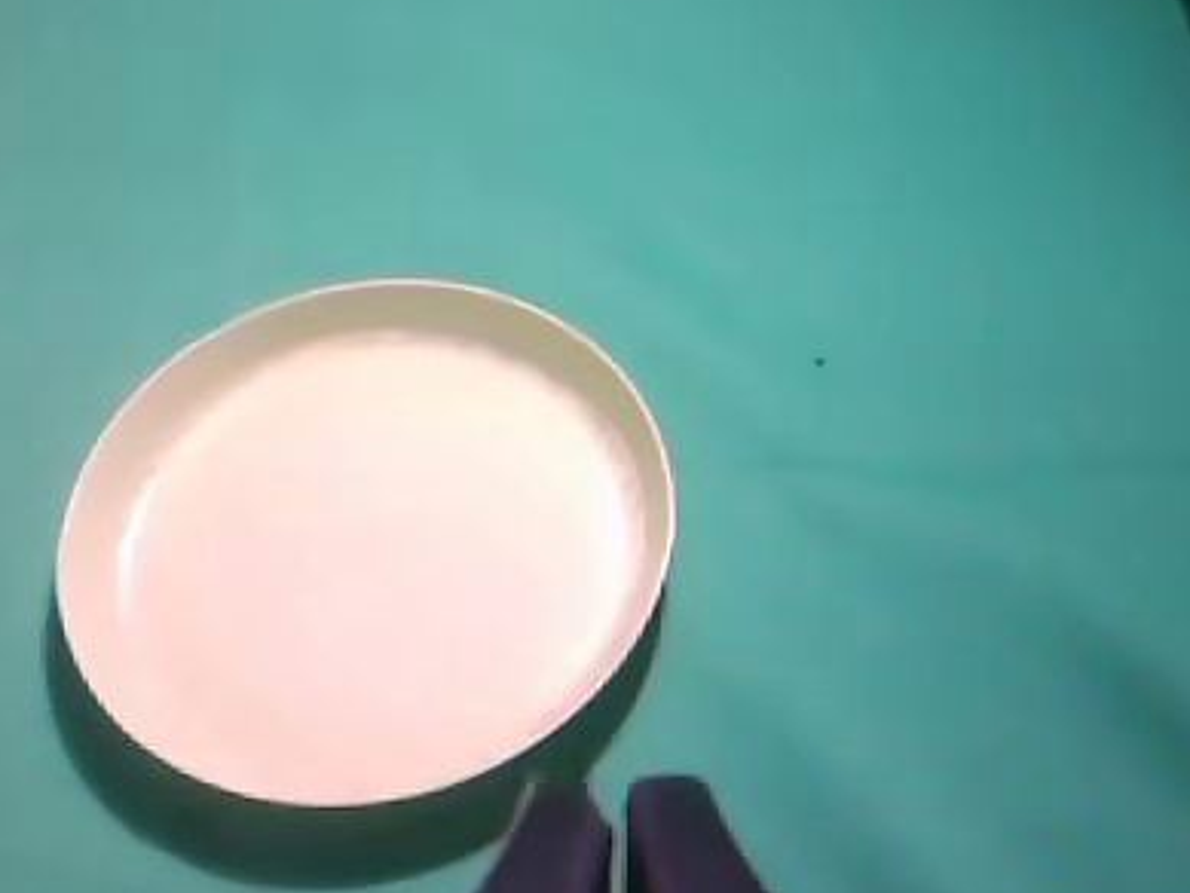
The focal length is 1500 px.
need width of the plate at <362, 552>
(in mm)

That'd be about 185 mm.

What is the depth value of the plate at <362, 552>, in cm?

It's about 47.1 cm away.

